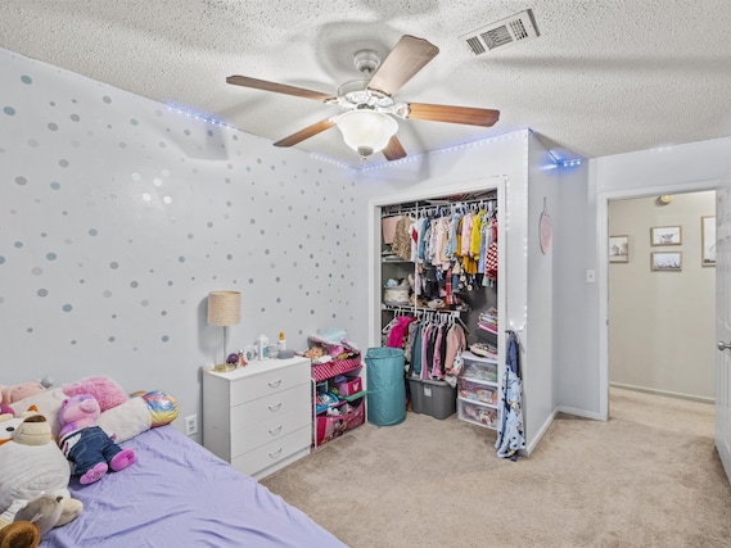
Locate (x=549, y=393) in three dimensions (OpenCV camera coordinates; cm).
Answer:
(163, 105, 333)

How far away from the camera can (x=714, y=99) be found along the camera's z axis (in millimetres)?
2206

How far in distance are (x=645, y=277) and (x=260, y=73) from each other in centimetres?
425

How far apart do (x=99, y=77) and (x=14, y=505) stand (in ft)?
6.66

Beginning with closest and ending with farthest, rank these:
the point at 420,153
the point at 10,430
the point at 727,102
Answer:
the point at 10,430, the point at 727,102, the point at 420,153

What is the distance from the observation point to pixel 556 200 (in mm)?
3476

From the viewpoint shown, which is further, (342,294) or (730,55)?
(342,294)

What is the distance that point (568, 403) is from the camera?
11.7ft

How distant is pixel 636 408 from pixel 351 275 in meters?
3.05

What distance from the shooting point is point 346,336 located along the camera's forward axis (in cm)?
349

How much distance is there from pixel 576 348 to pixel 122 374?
3.62 meters

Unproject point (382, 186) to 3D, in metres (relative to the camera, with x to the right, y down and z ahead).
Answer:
(0.16, -0.83, 3.63)

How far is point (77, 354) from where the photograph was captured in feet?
6.91

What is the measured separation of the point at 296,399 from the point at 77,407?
128 cm

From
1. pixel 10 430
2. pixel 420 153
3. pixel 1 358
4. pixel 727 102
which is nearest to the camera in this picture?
pixel 10 430

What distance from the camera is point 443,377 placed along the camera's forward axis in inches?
135

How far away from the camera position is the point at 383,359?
3305mm

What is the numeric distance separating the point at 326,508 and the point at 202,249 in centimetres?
179

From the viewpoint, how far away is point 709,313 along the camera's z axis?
371 centimetres

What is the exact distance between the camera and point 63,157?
2.06m

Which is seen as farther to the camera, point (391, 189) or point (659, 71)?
point (391, 189)

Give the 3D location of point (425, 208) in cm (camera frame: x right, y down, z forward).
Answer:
(60, -65, 378)
